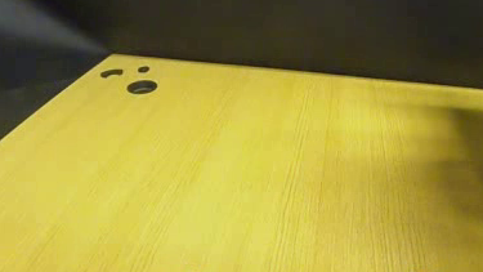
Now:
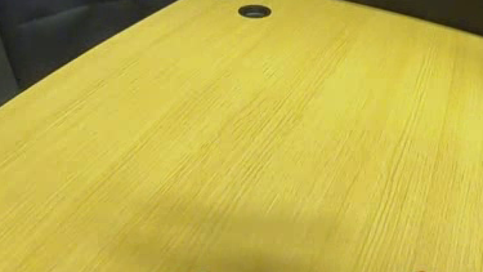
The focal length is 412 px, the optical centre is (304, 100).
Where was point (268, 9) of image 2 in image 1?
[154, 83]
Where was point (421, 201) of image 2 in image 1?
[313, 232]
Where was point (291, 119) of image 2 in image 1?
[187, 179]
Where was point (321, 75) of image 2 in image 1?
[208, 136]
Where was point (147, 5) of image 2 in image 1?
[43, 88]
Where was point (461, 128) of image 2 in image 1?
[340, 162]
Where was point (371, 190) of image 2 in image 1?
[267, 229]
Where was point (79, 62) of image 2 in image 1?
out of view
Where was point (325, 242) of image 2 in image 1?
out of view
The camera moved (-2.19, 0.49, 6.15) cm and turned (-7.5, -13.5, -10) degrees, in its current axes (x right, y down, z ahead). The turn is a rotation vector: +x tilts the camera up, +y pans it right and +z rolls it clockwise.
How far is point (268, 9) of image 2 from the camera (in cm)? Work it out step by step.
Match in image 1: (154, 83)
Lens distortion: too large to triangulate
Depth ≈ 68.1 cm
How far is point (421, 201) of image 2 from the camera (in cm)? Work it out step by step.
Match in image 1: (313, 232)
Lens distortion: too large to triangulate
Depth ≈ 34.8 cm
